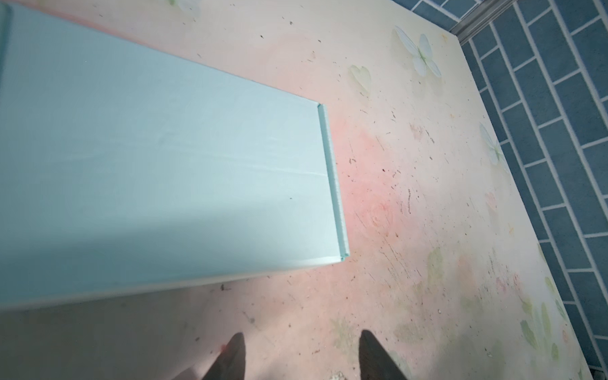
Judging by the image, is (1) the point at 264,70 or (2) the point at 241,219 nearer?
(2) the point at 241,219

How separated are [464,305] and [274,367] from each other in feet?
0.787

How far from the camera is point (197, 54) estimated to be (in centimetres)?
17.5

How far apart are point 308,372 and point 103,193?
148 millimetres

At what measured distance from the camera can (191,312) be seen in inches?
4.73

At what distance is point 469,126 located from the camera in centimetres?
42.8

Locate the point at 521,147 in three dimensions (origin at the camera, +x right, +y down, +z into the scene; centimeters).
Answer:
(47.9, -8.5, 51.7)

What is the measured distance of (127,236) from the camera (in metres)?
0.085

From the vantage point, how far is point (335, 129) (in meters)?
0.231

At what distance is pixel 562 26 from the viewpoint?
1.526ft

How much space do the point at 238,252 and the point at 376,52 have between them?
321 millimetres

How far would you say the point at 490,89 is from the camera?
0.556 metres

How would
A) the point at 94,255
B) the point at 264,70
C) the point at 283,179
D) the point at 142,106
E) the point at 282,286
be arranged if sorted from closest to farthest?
the point at 94,255
the point at 142,106
the point at 283,179
the point at 282,286
the point at 264,70

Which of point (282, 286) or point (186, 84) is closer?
point (186, 84)

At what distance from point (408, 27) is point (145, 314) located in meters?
0.499

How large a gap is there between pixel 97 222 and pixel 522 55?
736 mm

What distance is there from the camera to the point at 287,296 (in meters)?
0.151

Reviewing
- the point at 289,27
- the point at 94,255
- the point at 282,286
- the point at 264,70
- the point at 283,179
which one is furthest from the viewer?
the point at 289,27

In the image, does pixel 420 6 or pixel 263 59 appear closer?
pixel 263 59

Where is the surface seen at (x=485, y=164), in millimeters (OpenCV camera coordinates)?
(327, -41, 418)

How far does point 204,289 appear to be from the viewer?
127 millimetres

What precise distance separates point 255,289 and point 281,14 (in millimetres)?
243

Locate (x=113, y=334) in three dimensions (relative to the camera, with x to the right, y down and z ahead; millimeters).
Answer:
(-91, 64, 102)
